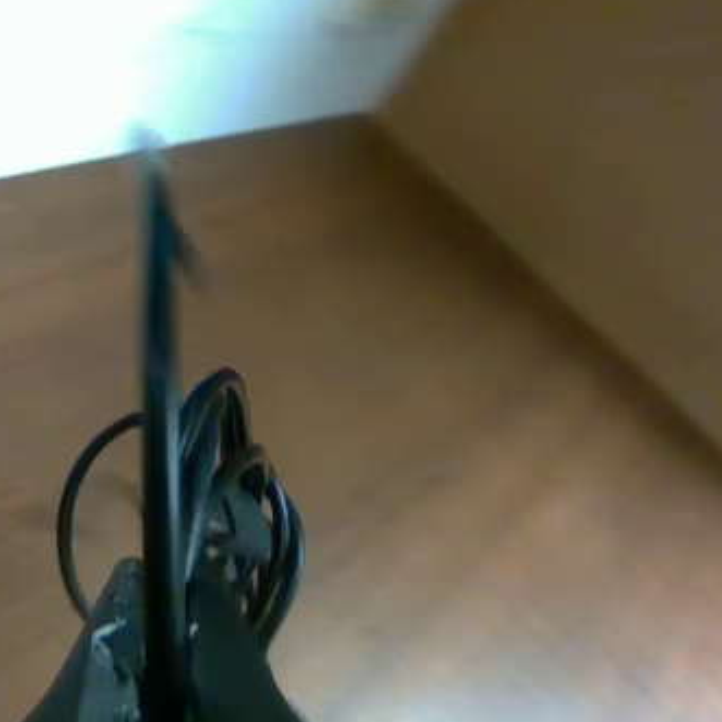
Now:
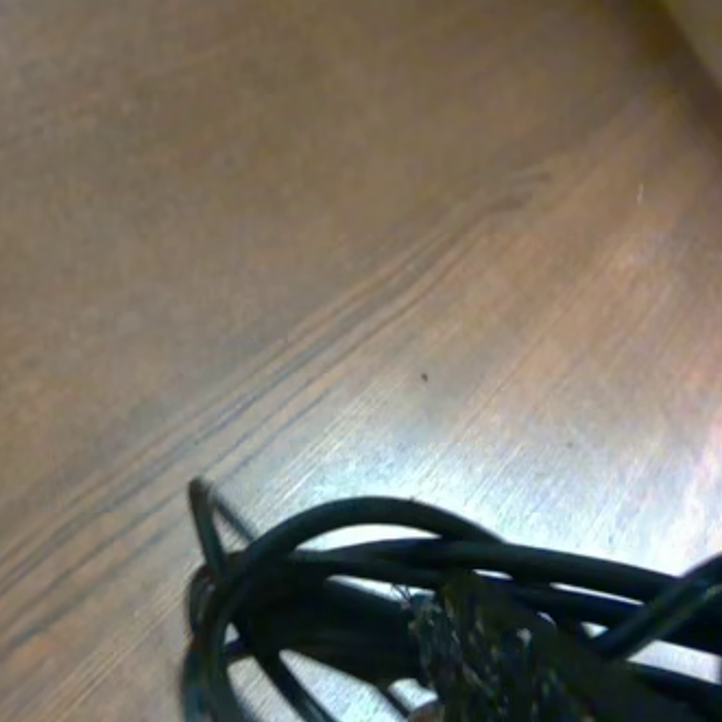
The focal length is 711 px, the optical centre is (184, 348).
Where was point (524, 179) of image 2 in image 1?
[452, 459]
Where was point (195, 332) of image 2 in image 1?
hidden
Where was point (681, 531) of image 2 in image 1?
out of view
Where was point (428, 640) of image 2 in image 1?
on the gripper
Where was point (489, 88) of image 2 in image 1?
[416, 389]
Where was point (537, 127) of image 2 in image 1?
[461, 415]
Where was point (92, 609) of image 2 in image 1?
out of view
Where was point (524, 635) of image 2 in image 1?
on the gripper
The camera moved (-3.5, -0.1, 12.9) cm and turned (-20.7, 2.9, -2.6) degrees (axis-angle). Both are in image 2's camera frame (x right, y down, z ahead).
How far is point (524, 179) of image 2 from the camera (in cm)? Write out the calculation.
Same point in image 1: (452, 459)
Lens distortion: small
Corrected for the turn = (452, 459) rotated by (20.7, -2.9, 2.6) degrees = (414, 211)
Parallax in x = 414 − 524 = -110 px
Pixels from centre = 414 − 184 = 230 px
Depth = (focal length × move right − pixels from centre × move ahead) / parallax = (711 × (-3.5) − 230 × 12.9) / (-110) = (-2488.5 − 2967) / (-110) = -5455.5 / (-110) = 49.6 cm
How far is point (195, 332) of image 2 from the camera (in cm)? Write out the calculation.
Same point in image 1: hidden, so can't triangulate
Estimated depth ≈ 32.6 cm
